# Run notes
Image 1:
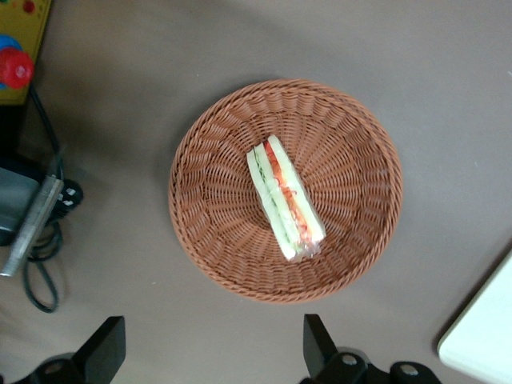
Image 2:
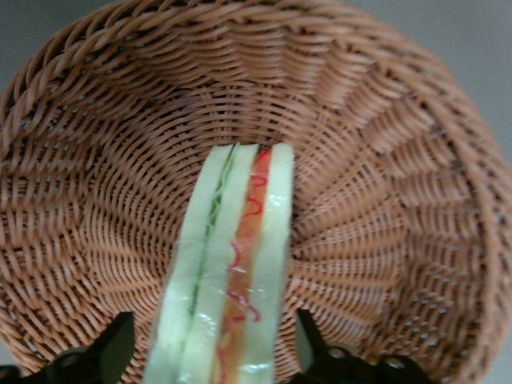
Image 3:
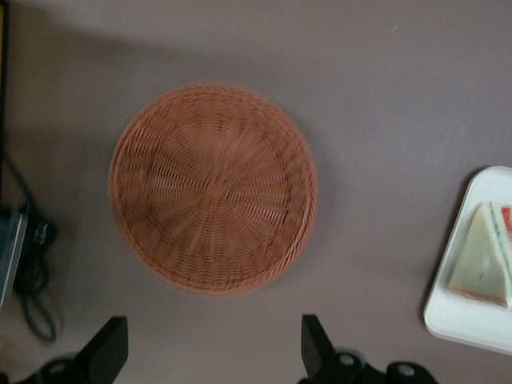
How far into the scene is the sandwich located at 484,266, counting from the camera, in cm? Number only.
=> 44.6
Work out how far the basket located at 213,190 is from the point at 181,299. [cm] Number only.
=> 20.0
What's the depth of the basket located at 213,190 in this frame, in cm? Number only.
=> 46.5
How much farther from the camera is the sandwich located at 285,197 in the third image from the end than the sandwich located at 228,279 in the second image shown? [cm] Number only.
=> 21.8
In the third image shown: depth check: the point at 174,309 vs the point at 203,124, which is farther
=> point at 174,309
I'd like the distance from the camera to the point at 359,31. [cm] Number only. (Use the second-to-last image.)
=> 12.6
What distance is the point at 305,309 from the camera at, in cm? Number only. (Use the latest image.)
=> 50.0
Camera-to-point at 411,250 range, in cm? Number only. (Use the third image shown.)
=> 46.7
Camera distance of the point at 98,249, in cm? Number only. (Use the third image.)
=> 51.8
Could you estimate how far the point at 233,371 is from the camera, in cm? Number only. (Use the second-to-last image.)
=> 11.5
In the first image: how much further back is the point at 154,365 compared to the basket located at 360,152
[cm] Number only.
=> 13.0
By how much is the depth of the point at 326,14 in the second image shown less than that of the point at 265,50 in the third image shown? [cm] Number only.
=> 31.2
